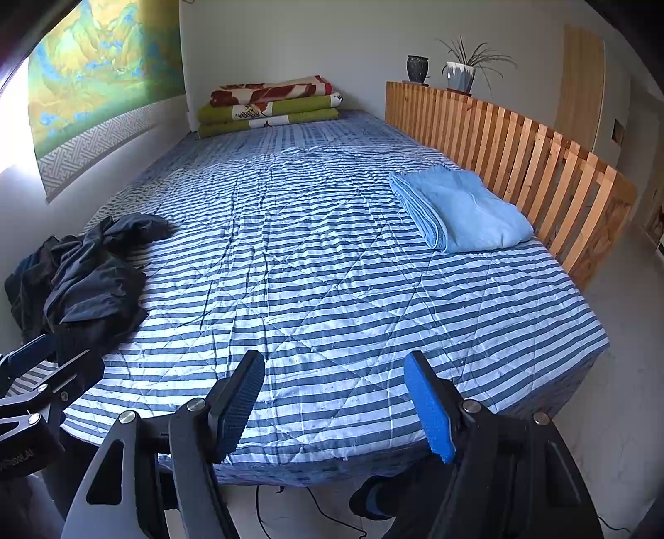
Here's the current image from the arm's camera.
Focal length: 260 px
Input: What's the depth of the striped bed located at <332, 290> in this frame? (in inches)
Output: around 14.5 in
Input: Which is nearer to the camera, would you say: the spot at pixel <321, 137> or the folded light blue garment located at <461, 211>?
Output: the folded light blue garment located at <461, 211>
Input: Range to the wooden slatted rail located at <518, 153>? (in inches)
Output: around 18.4 in
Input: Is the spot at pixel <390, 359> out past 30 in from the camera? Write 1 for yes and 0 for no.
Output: 0
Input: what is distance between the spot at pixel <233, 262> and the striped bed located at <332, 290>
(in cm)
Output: around 18.3 cm
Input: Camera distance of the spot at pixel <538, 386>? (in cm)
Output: around 24.5 cm
